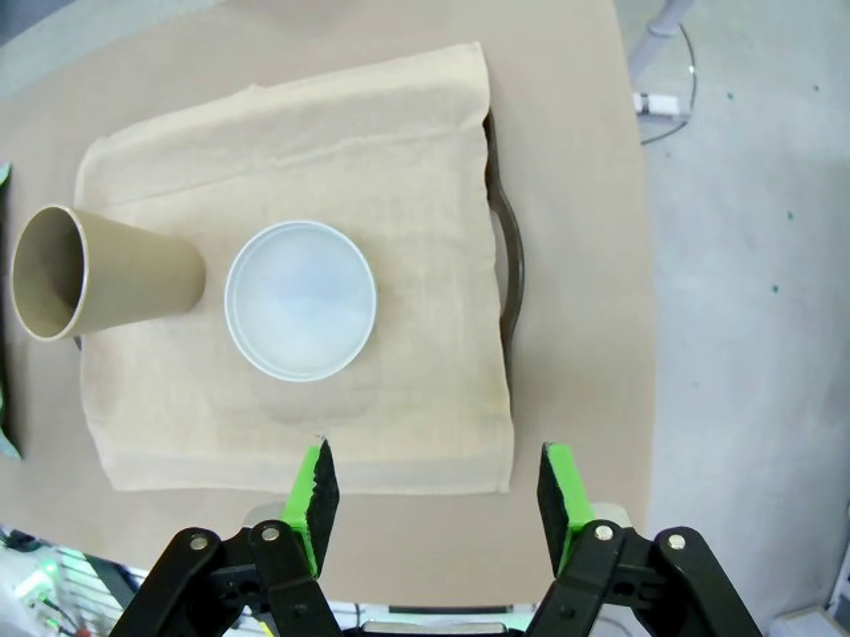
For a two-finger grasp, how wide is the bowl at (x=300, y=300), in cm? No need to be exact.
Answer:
Close to 12 cm.
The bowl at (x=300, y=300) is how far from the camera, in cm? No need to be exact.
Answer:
37 cm or so.
